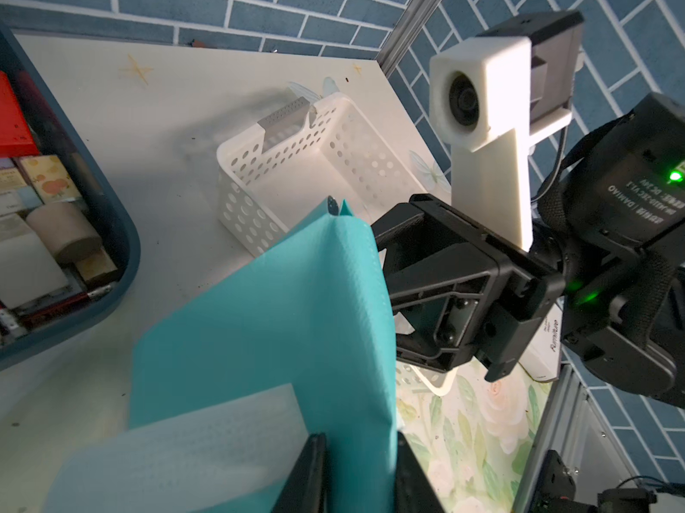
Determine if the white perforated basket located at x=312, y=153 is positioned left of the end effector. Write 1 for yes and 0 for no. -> 1
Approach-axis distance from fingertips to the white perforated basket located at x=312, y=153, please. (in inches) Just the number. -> 14.8
